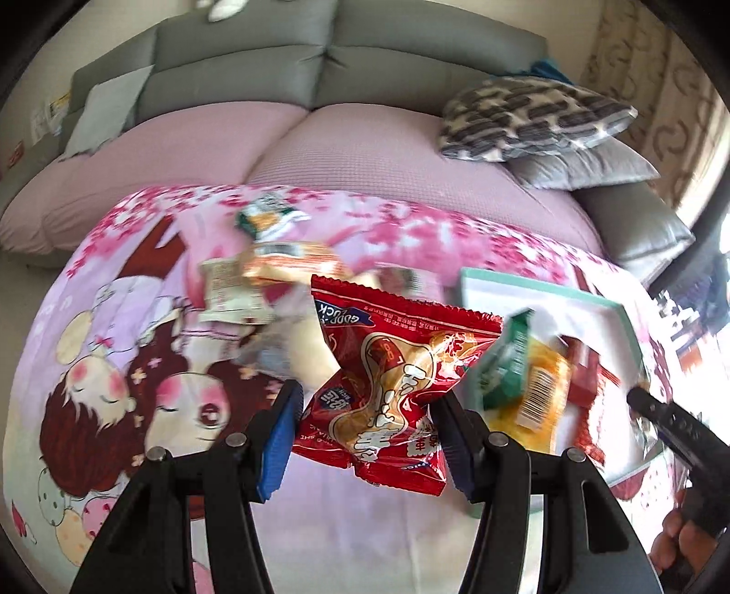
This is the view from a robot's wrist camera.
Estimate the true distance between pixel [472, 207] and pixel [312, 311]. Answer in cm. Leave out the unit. 33.0
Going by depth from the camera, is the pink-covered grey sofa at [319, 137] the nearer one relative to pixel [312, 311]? no
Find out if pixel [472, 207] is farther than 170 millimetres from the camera yes
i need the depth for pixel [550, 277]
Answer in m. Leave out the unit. 0.322
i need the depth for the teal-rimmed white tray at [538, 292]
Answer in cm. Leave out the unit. 28.4
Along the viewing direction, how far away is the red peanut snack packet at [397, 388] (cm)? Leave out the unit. 8.7
